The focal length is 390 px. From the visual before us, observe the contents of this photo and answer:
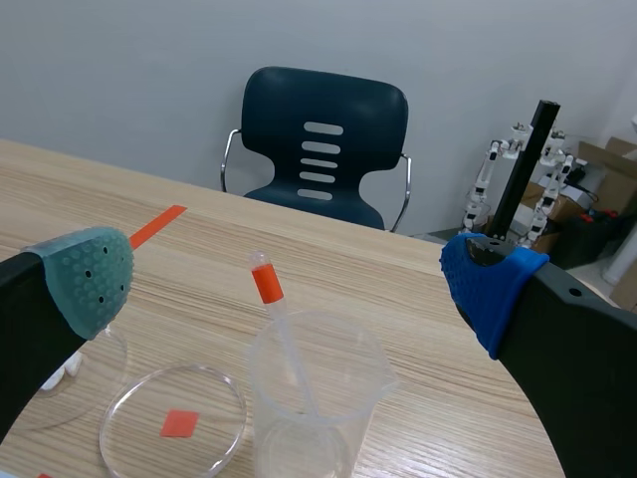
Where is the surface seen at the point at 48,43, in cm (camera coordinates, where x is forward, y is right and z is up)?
(91.3, -65.7, 46.0)

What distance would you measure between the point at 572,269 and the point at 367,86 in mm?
1512

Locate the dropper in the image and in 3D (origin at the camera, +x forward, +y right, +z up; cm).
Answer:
[290,349], at (22.0, -1.9, -6.3)

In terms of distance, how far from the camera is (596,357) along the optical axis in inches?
2.63

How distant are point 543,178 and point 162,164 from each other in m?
1.575

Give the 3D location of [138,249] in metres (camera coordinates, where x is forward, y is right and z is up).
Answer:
(0.421, -0.202, -0.014)

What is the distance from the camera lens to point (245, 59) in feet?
3.534

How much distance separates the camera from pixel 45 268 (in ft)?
0.265

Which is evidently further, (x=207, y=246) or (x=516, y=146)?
(x=516, y=146)

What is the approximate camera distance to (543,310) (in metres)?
0.078

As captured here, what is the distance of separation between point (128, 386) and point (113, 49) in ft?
3.177

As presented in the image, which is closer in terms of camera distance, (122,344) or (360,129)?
(122,344)

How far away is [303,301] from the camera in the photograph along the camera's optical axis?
0.387 metres

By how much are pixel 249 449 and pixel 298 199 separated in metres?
0.950

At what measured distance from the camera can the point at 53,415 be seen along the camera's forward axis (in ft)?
0.847

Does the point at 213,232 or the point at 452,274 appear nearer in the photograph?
the point at 452,274

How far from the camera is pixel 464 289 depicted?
10.4 cm

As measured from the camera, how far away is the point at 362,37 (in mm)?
1174
